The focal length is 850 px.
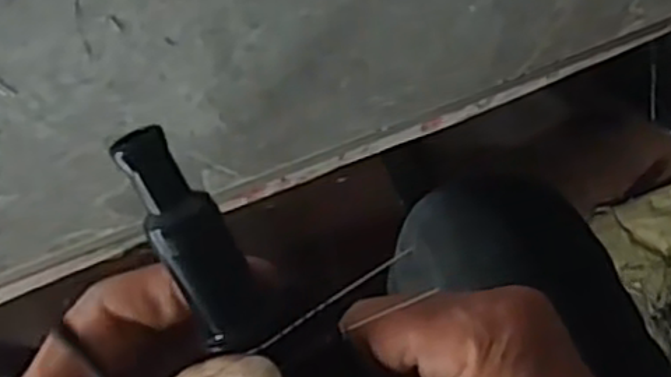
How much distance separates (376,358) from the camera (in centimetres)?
24.9

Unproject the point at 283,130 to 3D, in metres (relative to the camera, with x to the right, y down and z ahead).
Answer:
(-0.021, -0.024, 0.362)

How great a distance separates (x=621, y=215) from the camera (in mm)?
1105

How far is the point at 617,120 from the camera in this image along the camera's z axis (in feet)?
3.607

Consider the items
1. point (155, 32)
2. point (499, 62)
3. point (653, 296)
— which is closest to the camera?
point (499, 62)

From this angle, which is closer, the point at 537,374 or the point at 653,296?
the point at 537,374

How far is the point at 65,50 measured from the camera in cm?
39.7

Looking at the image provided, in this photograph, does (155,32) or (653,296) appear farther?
(653,296)

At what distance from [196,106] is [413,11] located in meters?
0.100

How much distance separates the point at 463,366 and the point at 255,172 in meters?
0.155

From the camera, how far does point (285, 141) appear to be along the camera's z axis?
1.183 feet

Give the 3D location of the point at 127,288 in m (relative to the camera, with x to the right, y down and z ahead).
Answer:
(-0.055, 0.027, 0.254)

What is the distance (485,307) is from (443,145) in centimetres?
90.4

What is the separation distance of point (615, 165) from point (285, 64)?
84.1 cm

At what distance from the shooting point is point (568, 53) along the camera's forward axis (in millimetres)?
346

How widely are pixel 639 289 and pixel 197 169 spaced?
2.799 feet

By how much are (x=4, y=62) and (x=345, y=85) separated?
0.496ft

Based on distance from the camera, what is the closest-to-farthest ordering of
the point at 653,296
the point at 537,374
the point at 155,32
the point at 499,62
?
1. the point at 537,374
2. the point at 499,62
3. the point at 155,32
4. the point at 653,296

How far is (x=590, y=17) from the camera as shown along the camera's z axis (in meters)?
0.348

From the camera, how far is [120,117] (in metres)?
0.380

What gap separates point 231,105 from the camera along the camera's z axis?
0.371 m

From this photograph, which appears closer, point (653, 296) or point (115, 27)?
point (115, 27)

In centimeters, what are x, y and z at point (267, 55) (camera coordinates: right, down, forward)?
(-2.8, -5.8, 37.3)
